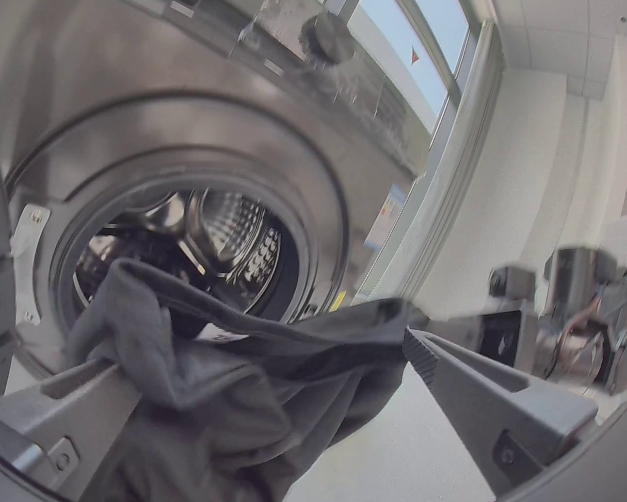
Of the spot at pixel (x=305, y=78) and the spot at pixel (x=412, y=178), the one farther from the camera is the spot at pixel (x=412, y=178).
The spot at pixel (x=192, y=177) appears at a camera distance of 20.3 cm.
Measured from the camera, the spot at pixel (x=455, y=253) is 221.3 cm away.
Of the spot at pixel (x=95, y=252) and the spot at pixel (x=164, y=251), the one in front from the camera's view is the spot at pixel (x=95, y=252).
